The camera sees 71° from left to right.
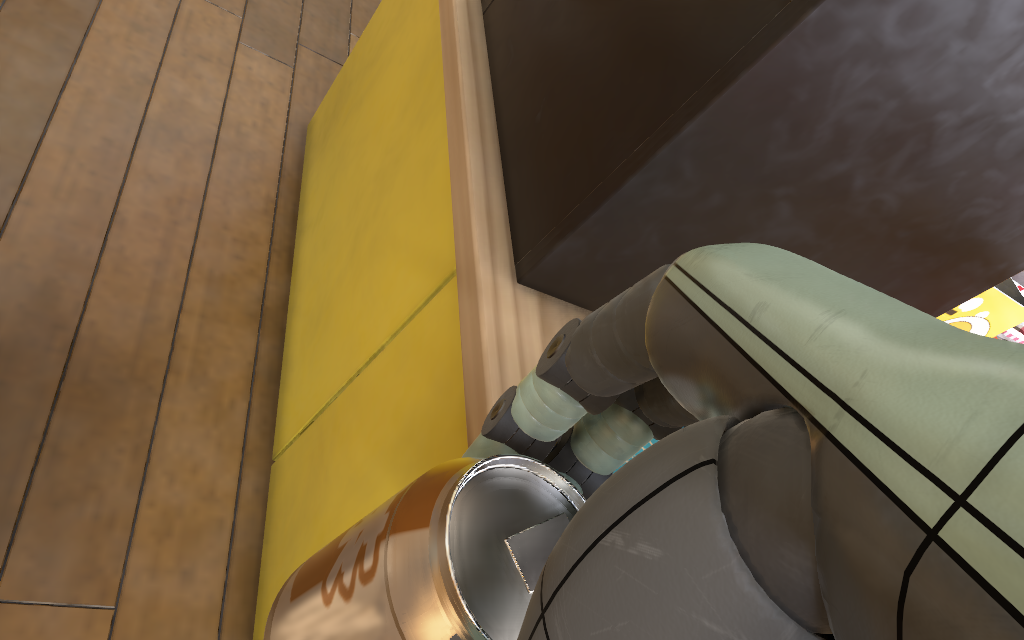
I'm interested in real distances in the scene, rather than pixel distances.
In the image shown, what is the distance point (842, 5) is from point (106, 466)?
0.695 m

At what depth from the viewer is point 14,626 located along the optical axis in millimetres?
570

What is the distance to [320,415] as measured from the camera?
0.688m

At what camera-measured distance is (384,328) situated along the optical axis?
24.38 inches

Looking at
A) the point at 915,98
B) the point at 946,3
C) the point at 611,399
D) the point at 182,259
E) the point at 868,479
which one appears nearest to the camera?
the point at 868,479

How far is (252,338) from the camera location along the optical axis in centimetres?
84.0

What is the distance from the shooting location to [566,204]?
0.441 m

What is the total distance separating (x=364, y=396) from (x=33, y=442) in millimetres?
312

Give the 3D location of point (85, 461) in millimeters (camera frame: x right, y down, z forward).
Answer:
(-397, 132, 664)

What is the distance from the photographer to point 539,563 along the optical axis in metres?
0.178

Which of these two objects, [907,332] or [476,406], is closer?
[907,332]

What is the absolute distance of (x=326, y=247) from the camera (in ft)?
2.720

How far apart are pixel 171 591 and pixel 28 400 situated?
222 mm

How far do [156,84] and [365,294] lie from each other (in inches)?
20.65

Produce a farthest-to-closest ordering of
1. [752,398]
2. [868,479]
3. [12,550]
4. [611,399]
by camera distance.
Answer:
[12,550] → [611,399] → [752,398] → [868,479]

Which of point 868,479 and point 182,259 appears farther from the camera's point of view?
point 182,259

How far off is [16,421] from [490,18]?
0.559 metres

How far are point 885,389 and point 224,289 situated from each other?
2.835 feet

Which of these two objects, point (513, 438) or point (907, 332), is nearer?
point (907, 332)

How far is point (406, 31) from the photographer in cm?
81.2

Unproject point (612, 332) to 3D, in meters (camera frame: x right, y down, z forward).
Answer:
(0.024, 0.003, 0.172)

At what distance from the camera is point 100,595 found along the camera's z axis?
0.616m

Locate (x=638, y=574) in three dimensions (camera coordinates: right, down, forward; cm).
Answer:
(1.6, 3.2, 9.1)
